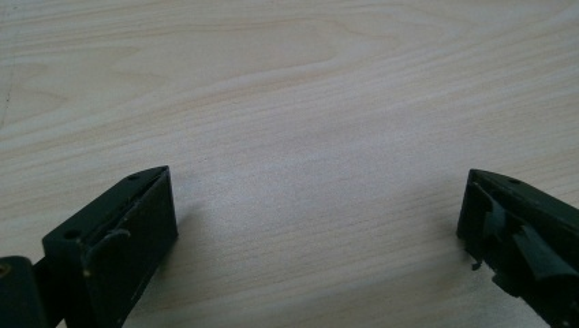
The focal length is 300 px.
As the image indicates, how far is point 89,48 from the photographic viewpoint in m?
0.14

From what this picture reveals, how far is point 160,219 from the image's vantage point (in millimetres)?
79

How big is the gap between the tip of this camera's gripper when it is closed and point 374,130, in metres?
0.03

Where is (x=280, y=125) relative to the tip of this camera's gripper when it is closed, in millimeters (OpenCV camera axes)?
(-13, -23, 3)

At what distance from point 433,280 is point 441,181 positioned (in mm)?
35

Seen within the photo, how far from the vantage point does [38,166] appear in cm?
11.1

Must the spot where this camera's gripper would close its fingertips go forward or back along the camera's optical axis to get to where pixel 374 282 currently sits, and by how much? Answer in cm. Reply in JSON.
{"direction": "back", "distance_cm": 2.1}

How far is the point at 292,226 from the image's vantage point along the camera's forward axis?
3.92 inches

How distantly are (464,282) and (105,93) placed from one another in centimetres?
15.2

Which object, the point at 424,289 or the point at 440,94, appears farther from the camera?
the point at 440,94

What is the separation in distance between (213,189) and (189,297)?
0.04m

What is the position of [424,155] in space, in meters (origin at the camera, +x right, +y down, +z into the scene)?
(0.050, -0.003, 0.110)

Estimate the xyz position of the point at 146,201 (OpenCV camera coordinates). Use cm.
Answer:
(-3.5, 0.9, 7.2)

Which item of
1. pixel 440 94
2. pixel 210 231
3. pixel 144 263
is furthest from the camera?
pixel 440 94

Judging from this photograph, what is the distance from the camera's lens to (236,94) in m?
0.12

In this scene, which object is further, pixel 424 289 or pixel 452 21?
pixel 452 21

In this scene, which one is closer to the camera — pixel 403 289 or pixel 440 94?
pixel 403 289

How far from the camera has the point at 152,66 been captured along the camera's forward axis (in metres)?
0.13

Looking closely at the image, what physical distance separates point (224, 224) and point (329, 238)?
0.116 feet

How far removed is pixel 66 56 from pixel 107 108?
0.04 m

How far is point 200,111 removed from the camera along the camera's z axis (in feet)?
0.40

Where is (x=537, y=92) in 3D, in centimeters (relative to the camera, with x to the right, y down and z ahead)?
(10.3, -3.0, 12.2)

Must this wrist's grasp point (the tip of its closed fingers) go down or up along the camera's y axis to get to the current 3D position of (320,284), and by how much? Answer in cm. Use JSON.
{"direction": "down", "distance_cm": 3.0}

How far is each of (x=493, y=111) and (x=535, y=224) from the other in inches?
2.80

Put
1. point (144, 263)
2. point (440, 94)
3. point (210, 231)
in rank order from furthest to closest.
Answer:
1. point (440, 94)
2. point (210, 231)
3. point (144, 263)

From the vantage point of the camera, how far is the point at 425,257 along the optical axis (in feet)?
0.31

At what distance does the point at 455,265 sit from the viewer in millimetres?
94
